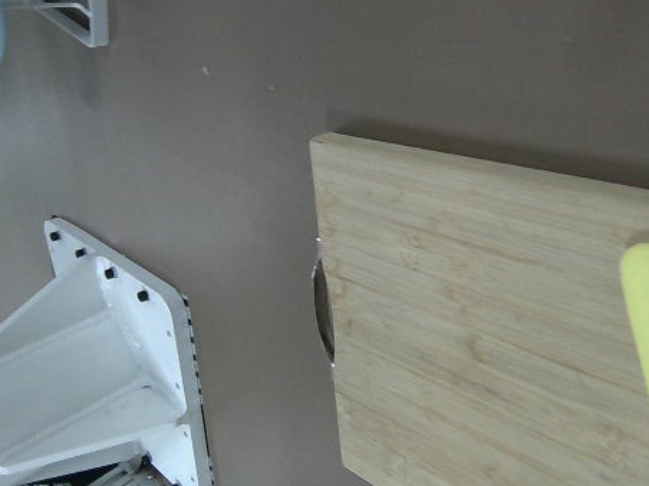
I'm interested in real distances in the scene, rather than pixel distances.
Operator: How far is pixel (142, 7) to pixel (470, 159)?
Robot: About 29.7 centimeters.
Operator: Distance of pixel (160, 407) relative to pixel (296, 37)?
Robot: About 41.5 centimeters.
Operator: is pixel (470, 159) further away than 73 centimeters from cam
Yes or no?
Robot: No.
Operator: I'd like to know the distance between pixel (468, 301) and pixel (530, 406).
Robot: About 5.8 centimeters.
